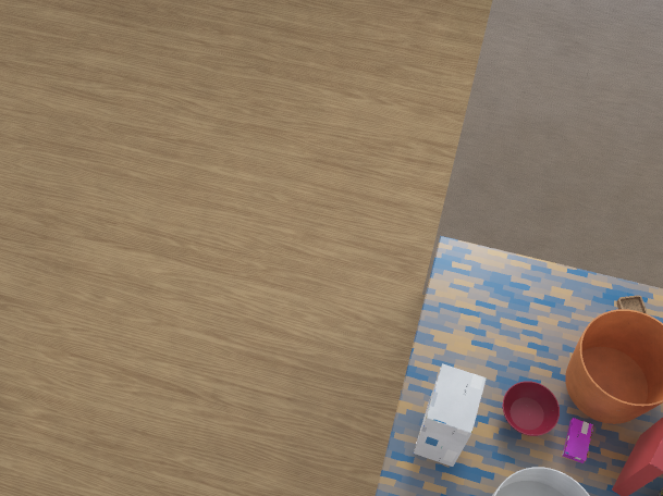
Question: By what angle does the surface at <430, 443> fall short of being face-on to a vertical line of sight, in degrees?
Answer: 90

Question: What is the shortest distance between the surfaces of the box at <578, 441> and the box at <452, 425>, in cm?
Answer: 14.2

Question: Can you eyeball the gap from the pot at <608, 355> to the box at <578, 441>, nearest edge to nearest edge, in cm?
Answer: 1.2

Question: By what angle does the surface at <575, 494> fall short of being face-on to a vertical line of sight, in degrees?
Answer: 89

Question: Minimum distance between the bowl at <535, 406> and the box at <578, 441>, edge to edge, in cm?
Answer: 2.6

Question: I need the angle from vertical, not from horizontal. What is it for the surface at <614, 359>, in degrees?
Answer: 90

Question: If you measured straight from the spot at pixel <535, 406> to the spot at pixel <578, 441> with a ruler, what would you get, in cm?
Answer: 7.6

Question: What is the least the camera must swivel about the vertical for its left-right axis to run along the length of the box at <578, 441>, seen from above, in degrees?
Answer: 70

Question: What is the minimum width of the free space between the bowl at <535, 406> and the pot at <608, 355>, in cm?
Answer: 3.0

